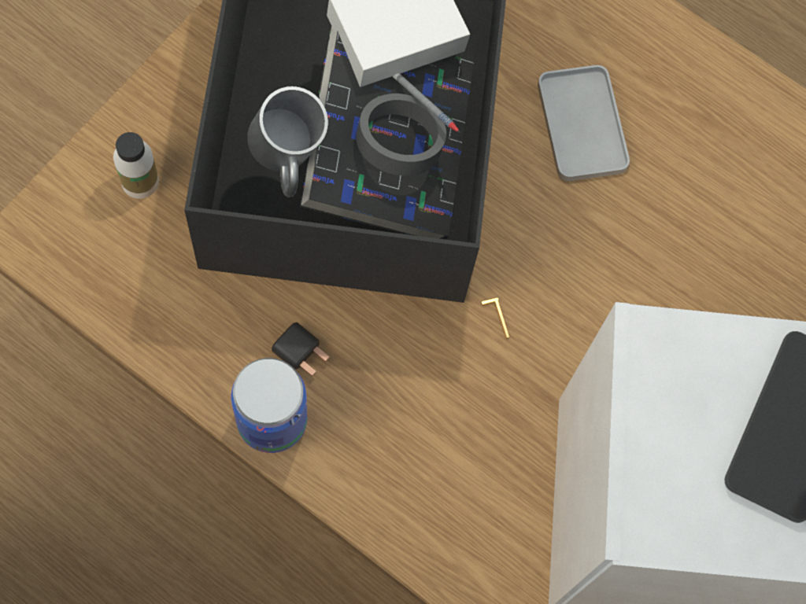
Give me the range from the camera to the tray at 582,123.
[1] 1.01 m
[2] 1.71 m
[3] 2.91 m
[2] 1.71 m
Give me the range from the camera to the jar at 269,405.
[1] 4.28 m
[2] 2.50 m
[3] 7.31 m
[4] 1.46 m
[4] 1.46 m
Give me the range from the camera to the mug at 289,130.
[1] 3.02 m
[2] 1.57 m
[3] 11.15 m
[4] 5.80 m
[2] 1.57 m
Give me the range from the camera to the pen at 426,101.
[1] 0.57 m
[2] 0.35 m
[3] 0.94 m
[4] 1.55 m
[4] 1.55 m
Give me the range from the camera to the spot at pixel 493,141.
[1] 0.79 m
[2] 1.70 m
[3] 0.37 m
[2] 1.70 m
